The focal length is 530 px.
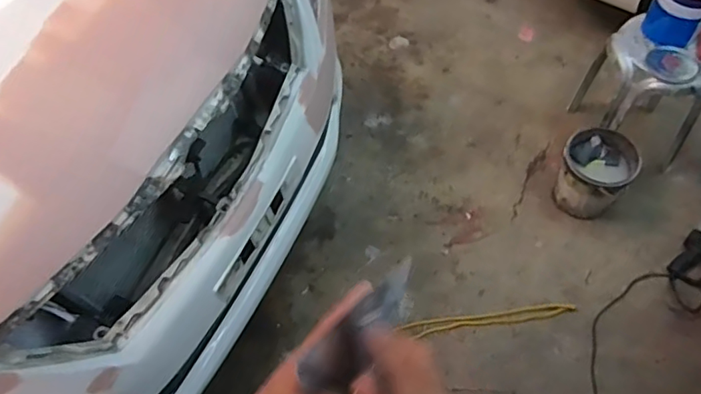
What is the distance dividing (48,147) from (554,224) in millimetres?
1545

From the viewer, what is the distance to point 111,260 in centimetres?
119.8

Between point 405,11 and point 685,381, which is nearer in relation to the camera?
point 685,381

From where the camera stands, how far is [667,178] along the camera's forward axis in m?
1.92

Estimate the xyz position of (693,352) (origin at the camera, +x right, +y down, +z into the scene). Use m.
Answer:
(1.062, 0.481, 1.538)

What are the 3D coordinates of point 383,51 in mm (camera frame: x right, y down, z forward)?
(153, -650, 2396)

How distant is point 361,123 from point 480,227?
65.1 cm

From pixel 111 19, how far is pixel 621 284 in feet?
5.22

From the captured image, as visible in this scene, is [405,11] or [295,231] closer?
[295,231]

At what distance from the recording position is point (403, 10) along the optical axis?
2.57 meters

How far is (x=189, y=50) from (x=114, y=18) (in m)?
0.14

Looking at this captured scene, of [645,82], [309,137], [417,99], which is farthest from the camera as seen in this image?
[417,99]

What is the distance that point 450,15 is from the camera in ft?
8.17

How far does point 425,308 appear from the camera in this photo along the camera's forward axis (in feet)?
5.58

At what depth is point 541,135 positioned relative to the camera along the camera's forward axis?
80.61 inches

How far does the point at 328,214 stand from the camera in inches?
73.78

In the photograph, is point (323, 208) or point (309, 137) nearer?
point (309, 137)

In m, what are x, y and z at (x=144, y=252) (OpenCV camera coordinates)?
(-0.474, 0.132, 1.254)

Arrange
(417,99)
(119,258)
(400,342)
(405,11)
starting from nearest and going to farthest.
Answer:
(400,342), (119,258), (417,99), (405,11)

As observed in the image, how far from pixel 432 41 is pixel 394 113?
0.47 metres

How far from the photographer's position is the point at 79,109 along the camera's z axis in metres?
0.94

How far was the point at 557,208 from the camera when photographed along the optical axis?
186.8cm

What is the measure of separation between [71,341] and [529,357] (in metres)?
1.23
